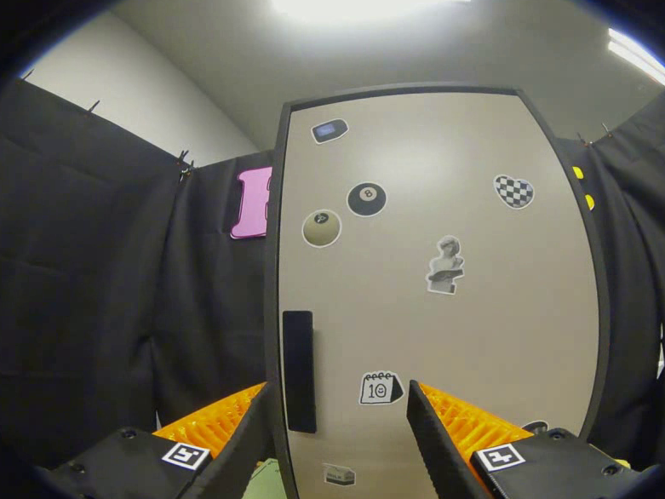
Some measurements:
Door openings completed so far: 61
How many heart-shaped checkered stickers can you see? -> Just one
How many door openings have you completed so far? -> 61 door openings
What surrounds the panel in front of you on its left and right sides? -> Dark fabric curtains hang on both sides of it.
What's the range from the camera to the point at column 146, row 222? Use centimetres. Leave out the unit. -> 92.4
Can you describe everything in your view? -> A tall beige door-like panel with a dark frame stands in front of me, with a dark handle on its left side and various stickers on it, including an eight ball, a checkered heart, a statue bust and a calendar page. Black curtains hang on both sides, and there are bright lights on the ceiling above. My two gripper fingers, with orange ribbed parts and black-and-white markers, reach in from the bottom.
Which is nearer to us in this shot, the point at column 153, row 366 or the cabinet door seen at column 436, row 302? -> cabinet door seen at column 436, row 302
